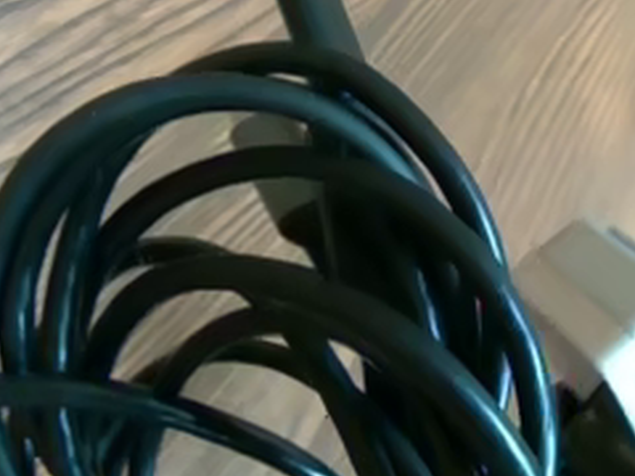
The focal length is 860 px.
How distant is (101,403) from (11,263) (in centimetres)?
2.3

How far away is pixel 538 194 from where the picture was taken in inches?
19.23

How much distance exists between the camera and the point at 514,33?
1.592 ft

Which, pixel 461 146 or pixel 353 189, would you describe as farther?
pixel 461 146

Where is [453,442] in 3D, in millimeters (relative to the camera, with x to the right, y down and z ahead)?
(16, 25, 102)

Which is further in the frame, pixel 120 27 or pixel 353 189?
pixel 120 27

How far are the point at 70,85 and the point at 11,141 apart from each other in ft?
0.088

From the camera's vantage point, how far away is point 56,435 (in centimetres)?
12.8

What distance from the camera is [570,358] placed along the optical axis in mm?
164

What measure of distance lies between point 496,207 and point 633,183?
0.204 metres

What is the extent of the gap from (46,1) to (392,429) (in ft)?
0.684

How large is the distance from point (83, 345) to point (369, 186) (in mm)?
50

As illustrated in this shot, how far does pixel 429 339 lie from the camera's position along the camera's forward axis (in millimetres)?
100

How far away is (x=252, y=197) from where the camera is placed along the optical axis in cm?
32.4

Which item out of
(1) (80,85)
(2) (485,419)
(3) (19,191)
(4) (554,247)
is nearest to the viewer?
(2) (485,419)

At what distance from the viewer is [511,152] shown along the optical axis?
46.9cm

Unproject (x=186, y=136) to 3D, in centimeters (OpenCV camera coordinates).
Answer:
(-4.1, -3.3, 30.3)

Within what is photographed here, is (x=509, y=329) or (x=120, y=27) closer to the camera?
(x=509, y=329)

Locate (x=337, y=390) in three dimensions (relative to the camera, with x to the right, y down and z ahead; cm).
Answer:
(0.3, 1.9, 11.0)

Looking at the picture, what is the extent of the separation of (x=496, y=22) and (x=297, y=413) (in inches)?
10.05

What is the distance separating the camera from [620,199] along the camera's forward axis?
1.908ft

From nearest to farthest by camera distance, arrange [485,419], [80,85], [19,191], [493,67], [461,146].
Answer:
[485,419] → [19,191] → [80,85] → [461,146] → [493,67]

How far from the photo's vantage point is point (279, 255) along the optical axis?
0.329 m
